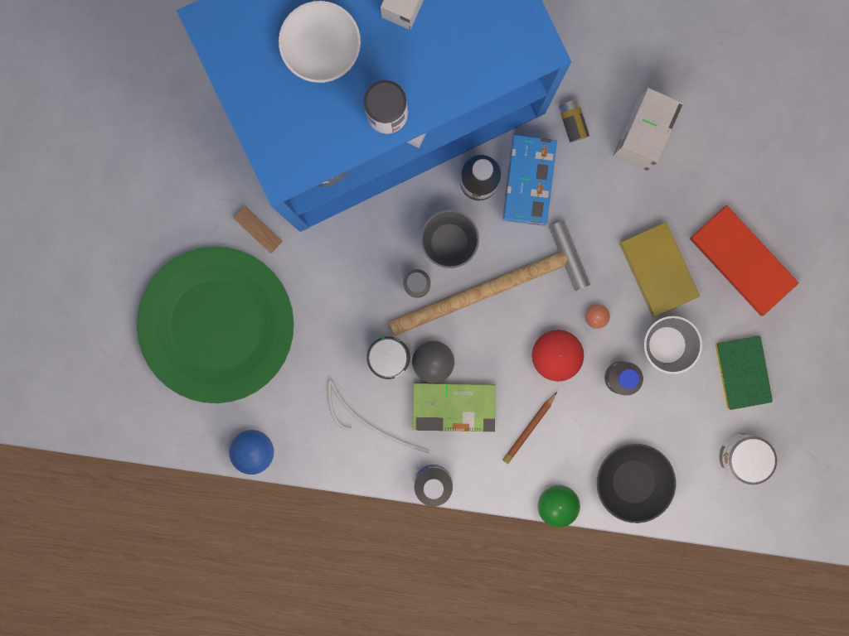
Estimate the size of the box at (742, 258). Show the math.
True size: about 16.6 cm
Edges: (708, 222), (780, 300)
Size in pixels = sqrt((780 - 708)^2 + (300 - 222)^2) = 106 px
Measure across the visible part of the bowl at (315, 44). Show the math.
True size: about 10.3 cm
Edges: (291, 70), (347, 13)
Size in pixels = sqrt((347 - 291)^2 + (70 - 13)^2) = 80 px
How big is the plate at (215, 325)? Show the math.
True size: about 24.5 cm
Edges: (137, 325), (293, 325)
Size in pixels = 293 - 137 = 156 px
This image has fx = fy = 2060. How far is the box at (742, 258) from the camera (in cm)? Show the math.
Depth = focal length * true size / size in pixels = 2060 * 16.6 / 106 = 322.6 cm
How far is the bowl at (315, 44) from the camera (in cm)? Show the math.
Depth = focal length * true size / size in pixels = 2060 * 10.3 / 80 = 265.2 cm
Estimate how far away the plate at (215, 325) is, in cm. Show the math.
Depth = focal length * true size / size in pixels = 2060 * 24.5 / 156 = 323.5 cm
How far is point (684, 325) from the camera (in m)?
3.191
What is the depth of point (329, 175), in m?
2.650
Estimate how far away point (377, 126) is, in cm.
257.7
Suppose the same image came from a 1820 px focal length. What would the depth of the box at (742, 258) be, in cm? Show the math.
Depth = focal length * true size / size in pixels = 1820 * 16.6 / 106 = 285.0 cm
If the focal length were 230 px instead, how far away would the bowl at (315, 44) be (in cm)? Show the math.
Depth = focal length * true size / size in pixels = 230 * 10.3 / 80 = 29.6 cm
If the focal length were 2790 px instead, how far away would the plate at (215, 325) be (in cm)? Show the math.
Depth = focal length * true size / size in pixels = 2790 * 24.5 / 156 = 438.2 cm
